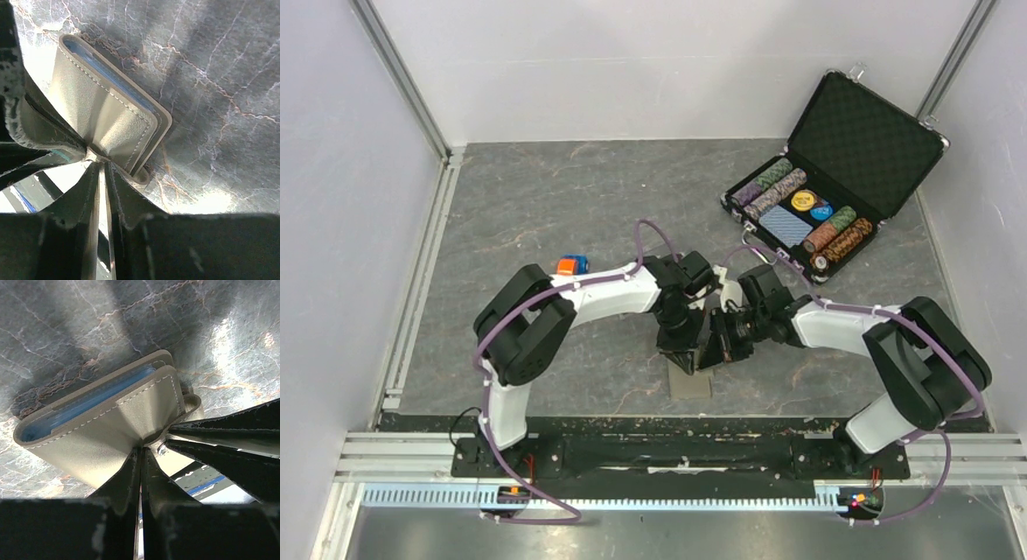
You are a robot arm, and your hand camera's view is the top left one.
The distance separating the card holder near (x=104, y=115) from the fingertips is 2.9 centimeters.
